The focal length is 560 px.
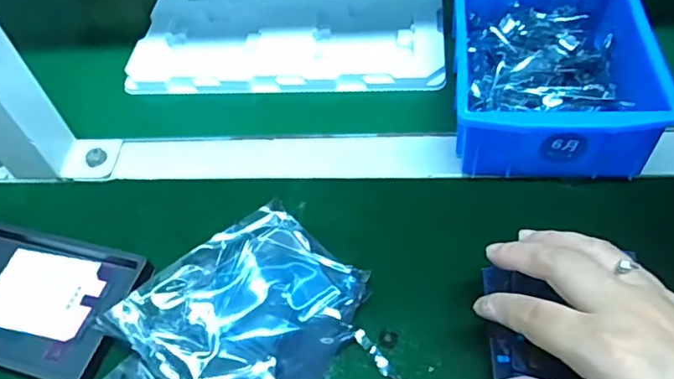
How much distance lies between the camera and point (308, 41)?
1.693 ft

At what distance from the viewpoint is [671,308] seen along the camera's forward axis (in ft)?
0.791

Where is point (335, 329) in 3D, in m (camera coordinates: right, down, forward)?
(-0.001, 0.084, 0.333)

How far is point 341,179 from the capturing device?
0.417 metres

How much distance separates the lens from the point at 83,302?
14.54 inches

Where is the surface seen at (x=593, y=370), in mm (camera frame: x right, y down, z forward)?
(103, 73, 226)

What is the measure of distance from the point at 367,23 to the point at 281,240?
26.0 cm

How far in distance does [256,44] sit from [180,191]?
16.6 centimetres

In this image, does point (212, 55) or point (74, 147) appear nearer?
point (74, 147)

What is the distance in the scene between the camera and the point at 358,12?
537mm

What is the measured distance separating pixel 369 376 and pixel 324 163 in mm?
171

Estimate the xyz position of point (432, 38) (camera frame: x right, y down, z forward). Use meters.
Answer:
(0.083, -0.130, 0.492)

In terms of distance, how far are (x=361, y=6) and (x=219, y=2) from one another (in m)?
0.147

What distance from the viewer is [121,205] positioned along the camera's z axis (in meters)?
0.432

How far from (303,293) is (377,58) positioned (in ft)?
0.791

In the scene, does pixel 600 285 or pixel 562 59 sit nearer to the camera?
pixel 600 285

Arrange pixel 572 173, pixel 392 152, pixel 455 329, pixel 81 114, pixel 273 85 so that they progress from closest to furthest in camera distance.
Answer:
pixel 455 329 < pixel 572 173 < pixel 392 152 < pixel 273 85 < pixel 81 114

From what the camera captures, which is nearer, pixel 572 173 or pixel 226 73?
pixel 572 173

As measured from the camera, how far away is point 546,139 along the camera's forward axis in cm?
36.7

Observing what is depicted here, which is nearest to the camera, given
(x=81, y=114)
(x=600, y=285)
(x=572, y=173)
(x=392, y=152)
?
(x=600, y=285)

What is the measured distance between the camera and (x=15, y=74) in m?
0.387

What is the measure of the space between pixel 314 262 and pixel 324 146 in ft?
0.394

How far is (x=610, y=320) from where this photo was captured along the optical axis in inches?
9.09
